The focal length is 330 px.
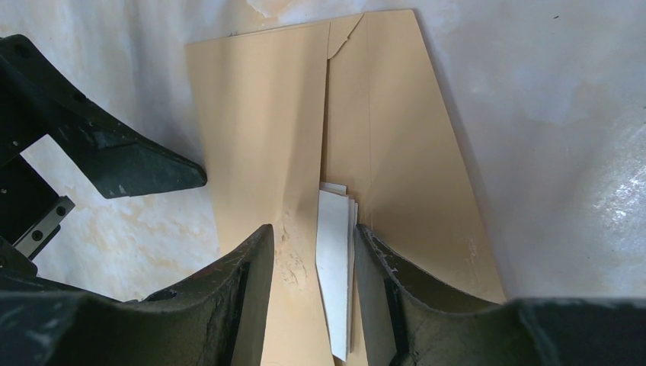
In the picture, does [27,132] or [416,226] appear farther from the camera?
[27,132]

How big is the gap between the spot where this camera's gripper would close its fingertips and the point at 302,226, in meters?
0.020

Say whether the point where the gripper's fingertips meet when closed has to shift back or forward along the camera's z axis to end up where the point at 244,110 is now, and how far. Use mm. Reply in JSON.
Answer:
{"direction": "forward", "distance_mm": 19}

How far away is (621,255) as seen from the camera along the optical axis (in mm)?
101

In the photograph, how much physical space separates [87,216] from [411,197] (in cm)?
34.8

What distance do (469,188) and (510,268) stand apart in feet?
0.108

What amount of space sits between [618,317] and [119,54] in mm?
266

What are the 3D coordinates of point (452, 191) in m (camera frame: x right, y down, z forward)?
(0.048, 0.002, 0.123)

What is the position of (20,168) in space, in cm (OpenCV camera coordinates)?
(-16.9, -0.9, 18.2)

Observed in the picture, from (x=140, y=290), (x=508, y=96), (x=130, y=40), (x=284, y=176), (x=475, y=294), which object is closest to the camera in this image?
(x=508, y=96)

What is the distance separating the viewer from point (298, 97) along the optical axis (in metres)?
0.148

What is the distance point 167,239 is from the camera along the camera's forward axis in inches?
10.08

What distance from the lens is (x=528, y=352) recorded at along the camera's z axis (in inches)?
1.26

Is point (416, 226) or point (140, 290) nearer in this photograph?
point (416, 226)

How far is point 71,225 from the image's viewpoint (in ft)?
1.228

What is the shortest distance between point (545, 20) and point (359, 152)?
2.93 inches

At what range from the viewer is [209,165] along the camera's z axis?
0.651 feet

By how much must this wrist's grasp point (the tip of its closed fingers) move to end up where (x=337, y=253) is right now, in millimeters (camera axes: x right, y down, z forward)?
(11, 12, 10)

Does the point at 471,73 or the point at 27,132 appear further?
the point at 27,132

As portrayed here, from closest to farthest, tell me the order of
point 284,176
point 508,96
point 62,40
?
point 508,96
point 284,176
point 62,40

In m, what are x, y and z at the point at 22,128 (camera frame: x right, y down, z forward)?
(-0.162, -0.031, 0.176)

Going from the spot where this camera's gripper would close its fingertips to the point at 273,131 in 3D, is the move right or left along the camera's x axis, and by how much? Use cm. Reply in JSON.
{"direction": "left", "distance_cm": 2.1}

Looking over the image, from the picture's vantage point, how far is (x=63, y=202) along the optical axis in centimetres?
19.7

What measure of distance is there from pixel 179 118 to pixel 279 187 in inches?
3.27

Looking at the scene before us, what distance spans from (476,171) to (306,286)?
0.108 metres

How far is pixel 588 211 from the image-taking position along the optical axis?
0.102 metres

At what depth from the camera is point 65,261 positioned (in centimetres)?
43.1
